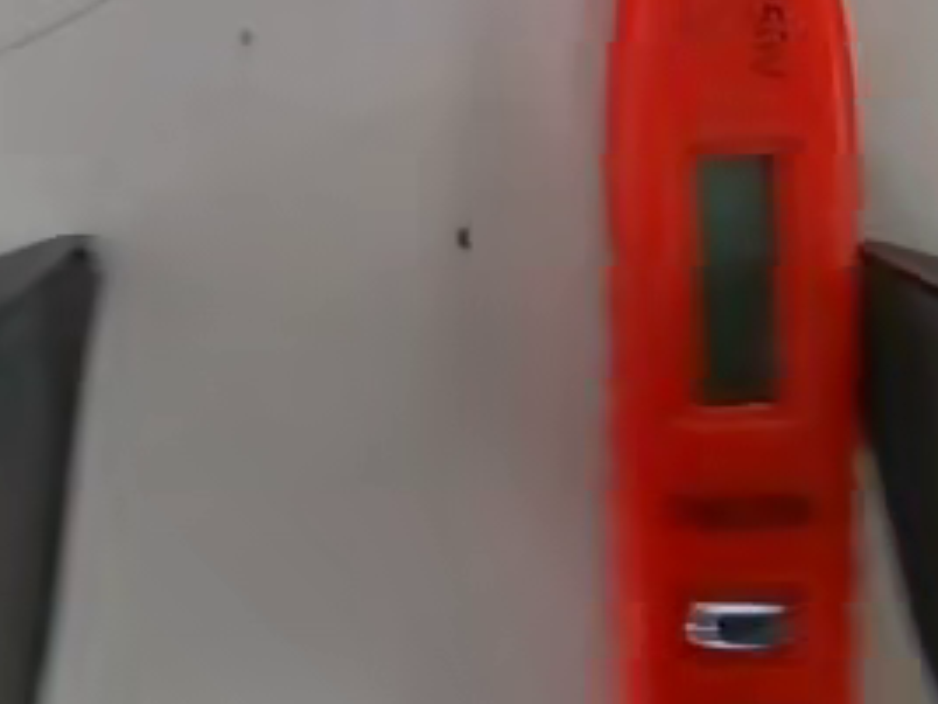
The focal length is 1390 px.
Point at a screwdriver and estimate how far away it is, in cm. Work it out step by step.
Location: (729, 155)
Endpoints: (607, 147), (855, 147)
Apparent span = 855 - 607 = 248 px
True span ~ 1.7 cm
Depth = focal length * true span / apparent span = 1390 * 1.7 / 248 = 9.5 cm
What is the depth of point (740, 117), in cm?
9.3
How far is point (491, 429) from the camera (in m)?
0.102
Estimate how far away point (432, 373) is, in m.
0.102
